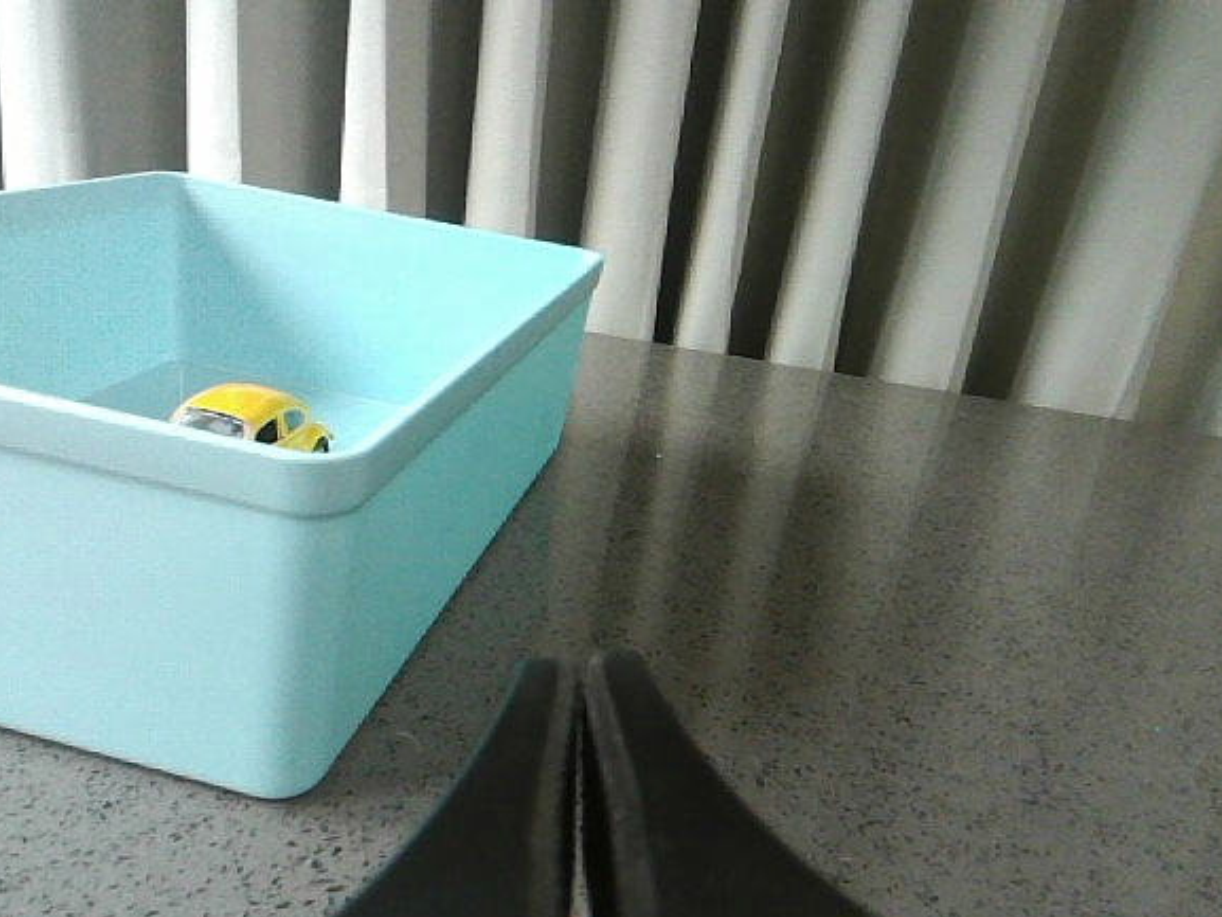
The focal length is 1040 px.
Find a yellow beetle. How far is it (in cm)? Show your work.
Position in the image: (244, 411)
Edges: (189, 399), (324, 426)
Apparent size = √((324 - 189)² + (426 - 399)²) = 138 px
Real size ≈ 5.8 cm
Depth = focal length · real size / apparent size = 1040 · 5.8 / 138 = 43.7 cm
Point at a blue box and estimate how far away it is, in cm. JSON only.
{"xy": [159, 594], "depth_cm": 24.5}
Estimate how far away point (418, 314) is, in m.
0.540
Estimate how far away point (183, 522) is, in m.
0.235
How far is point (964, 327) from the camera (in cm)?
75.1
